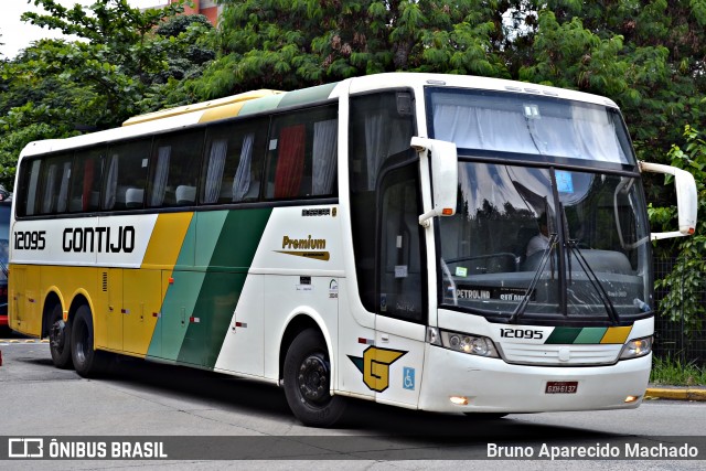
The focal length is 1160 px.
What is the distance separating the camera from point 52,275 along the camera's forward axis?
60.6 feet

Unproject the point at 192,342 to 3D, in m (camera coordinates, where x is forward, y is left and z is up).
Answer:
(14.37, 1.98, -1.32)

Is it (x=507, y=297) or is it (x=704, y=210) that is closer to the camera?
(x=507, y=297)

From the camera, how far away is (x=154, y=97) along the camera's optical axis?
28797 mm

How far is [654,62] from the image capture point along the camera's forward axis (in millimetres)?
21453

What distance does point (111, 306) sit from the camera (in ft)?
54.5

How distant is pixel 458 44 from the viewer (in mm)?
20516

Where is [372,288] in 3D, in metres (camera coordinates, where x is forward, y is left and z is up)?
(11.08, -0.18, -0.50)

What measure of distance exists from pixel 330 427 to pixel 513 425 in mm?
2246

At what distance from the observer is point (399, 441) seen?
1100cm

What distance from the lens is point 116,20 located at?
31.1 m

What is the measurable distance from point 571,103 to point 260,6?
12.7 m

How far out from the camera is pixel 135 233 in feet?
52.3

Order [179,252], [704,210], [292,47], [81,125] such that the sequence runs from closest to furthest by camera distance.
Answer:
1. [179,252]
2. [704,210]
3. [292,47]
4. [81,125]

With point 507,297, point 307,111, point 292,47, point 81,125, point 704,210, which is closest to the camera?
point 507,297

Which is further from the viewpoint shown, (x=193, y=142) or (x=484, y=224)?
(x=193, y=142)

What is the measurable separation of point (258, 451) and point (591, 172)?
406cm

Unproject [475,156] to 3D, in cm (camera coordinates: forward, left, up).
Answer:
(1056, -112, 72)

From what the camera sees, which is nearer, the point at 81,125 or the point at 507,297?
the point at 507,297

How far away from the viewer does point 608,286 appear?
35.2 ft

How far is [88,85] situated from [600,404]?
2207 cm

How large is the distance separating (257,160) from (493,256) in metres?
3.90

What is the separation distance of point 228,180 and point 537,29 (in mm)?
10110
